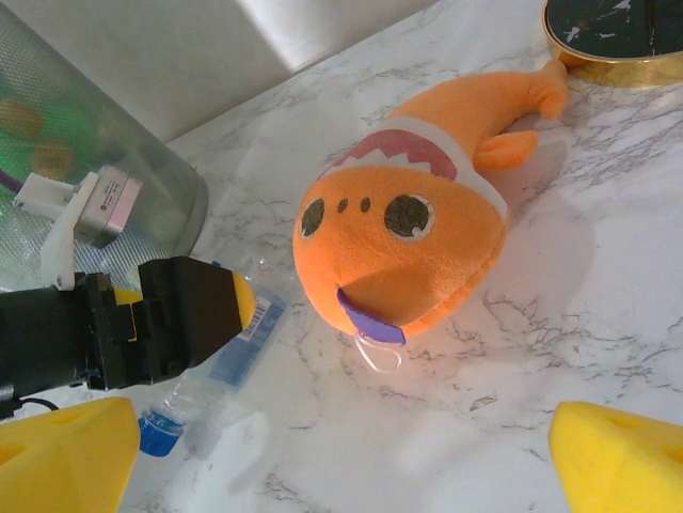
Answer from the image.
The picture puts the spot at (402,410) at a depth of 0.243 metres.
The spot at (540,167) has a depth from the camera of 0.268 metres.
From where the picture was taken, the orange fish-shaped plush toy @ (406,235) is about 0.194 metres away.
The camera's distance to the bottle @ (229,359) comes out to 0.331 metres.
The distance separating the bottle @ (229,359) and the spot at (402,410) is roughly 0.152 metres.
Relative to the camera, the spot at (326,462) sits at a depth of 0.254 metres.
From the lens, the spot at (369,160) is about 0.222 metres away.
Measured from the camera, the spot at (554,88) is 0.264 metres away.
